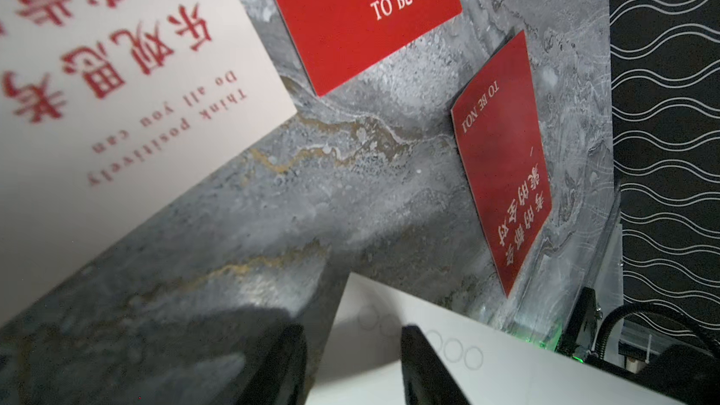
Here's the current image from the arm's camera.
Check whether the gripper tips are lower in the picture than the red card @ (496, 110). Yep
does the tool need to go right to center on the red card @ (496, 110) Yep
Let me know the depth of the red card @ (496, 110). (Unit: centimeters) 16.6 cm
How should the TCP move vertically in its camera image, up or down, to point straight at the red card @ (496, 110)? Up
